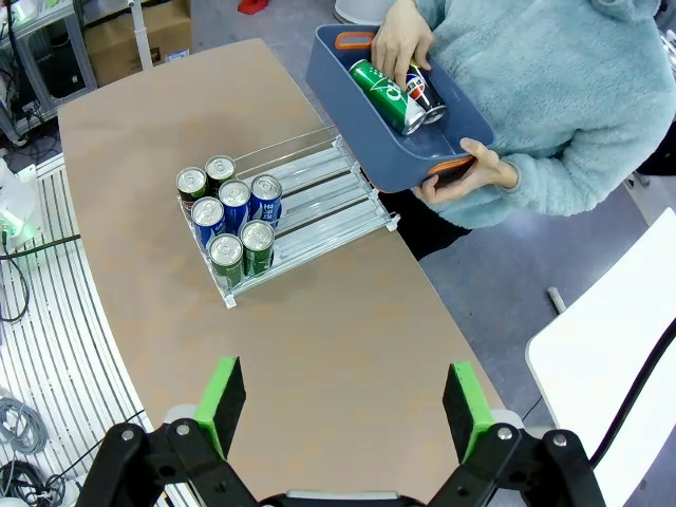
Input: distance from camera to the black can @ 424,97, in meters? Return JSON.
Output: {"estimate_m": 0.542}
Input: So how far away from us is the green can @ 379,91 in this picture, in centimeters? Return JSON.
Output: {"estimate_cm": 53.4}
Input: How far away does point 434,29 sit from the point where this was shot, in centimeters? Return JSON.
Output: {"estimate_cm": 62.2}
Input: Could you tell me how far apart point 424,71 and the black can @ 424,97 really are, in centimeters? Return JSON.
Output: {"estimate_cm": 7.7}
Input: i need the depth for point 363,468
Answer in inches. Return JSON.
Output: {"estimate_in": 23.6}
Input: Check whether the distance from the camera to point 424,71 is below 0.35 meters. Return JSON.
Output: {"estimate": false}
